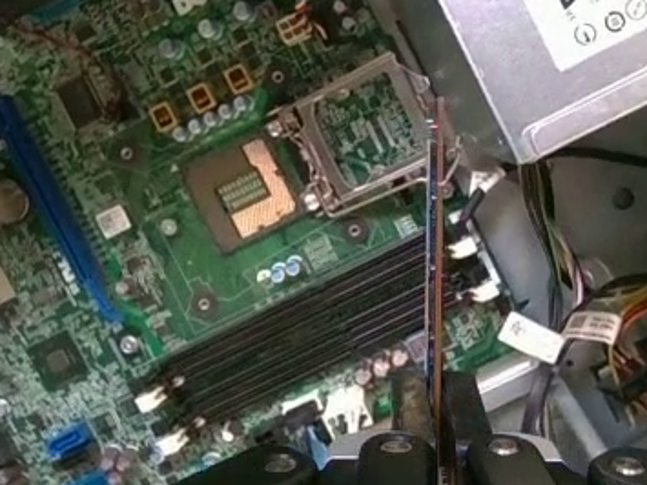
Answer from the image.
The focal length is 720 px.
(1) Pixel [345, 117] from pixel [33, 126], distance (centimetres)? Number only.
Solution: 13.8
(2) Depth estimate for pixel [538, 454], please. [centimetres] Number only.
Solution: 11.9
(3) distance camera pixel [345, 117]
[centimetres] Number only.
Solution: 31.0
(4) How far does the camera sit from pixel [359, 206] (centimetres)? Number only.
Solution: 30.6
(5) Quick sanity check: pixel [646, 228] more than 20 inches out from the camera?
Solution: No
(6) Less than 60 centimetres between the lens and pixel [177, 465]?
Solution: Yes
